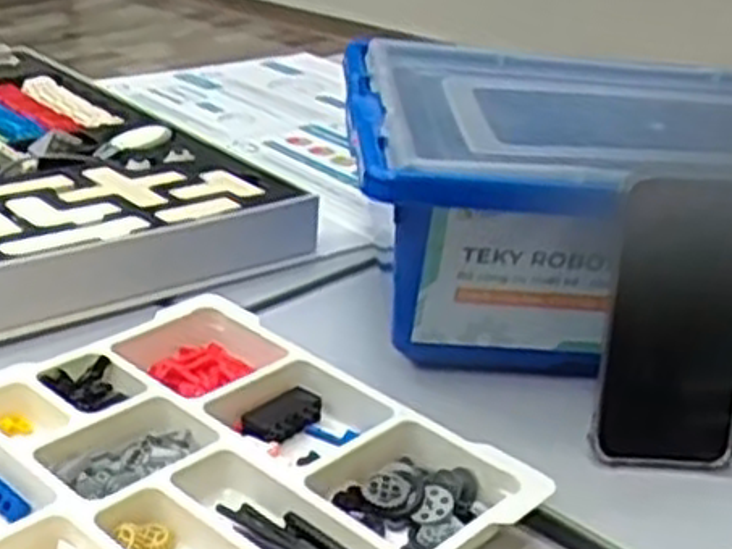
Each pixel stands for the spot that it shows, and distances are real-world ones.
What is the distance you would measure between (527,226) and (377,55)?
0.230 m

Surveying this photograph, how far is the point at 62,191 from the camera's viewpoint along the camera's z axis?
0.773 m

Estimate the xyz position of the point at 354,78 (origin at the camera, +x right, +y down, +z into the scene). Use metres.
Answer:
(-0.009, -0.141, 0.751)

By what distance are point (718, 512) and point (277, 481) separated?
0.837 ft

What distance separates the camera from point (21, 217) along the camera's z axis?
0.716 m

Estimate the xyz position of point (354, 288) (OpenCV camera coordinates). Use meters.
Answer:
(-0.009, 0.011, 0.777)

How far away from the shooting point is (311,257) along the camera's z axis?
0.794 metres

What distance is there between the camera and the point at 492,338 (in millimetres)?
646

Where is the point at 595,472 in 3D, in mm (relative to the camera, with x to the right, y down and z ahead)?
(129, 112, 581)

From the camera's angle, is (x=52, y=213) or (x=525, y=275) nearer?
(x=525, y=275)

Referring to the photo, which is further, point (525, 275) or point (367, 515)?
point (525, 275)

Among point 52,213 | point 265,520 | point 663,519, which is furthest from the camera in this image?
point 52,213

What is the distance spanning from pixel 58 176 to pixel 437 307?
337 millimetres

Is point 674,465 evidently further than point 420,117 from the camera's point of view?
No

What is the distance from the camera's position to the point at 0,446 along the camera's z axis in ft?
1.658

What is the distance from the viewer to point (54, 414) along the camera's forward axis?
545 mm

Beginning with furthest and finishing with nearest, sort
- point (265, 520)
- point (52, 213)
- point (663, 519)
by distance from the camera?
point (52, 213), point (663, 519), point (265, 520)

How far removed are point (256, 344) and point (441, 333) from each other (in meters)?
0.117

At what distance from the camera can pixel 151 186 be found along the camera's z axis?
78.0 centimetres

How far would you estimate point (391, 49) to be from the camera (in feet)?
2.623

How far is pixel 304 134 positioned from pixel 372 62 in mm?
291

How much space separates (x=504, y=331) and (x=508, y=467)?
0.435ft

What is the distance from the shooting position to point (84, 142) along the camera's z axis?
85.4 cm
